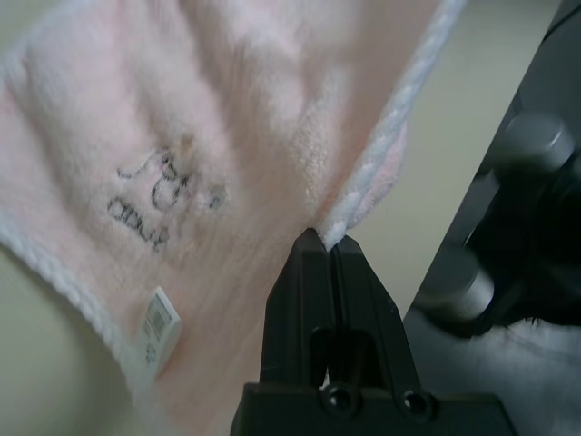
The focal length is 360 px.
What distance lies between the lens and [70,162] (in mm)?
184

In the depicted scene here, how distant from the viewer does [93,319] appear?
0.593ft

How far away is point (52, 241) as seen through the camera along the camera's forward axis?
18.5cm

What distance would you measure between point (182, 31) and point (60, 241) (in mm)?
132

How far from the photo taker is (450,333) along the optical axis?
46.1 cm

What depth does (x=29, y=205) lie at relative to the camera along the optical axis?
0.605ft

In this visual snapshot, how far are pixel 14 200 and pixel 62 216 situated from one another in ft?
0.079

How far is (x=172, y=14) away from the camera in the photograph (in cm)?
20.0

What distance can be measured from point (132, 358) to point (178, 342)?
0.035 meters

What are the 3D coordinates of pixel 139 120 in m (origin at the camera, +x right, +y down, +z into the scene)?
(-0.082, -0.054, 0.194)

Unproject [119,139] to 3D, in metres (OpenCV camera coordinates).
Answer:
(-0.091, -0.043, 0.190)

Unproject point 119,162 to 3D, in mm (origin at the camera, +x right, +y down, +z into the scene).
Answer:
(-90, -31, 188)

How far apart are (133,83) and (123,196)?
6.3 cm

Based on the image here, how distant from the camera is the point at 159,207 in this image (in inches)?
7.42

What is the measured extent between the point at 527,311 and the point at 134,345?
0.469 metres

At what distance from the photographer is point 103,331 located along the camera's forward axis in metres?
0.180

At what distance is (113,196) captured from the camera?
187mm

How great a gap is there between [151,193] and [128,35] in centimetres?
9.1
